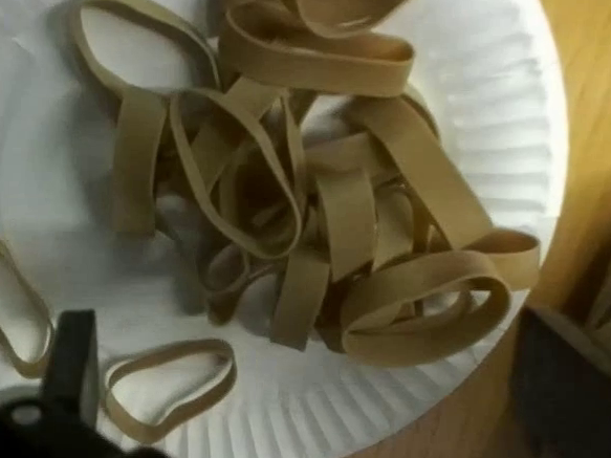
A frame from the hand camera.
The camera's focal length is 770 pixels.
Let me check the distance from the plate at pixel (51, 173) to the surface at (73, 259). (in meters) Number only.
0.034
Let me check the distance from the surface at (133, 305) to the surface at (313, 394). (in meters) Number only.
0.079
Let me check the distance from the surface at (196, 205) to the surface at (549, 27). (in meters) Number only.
0.124
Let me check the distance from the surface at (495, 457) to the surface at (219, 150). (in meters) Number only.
0.189
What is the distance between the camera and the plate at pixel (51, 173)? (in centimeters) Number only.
25.7
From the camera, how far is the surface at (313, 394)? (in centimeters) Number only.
30.2
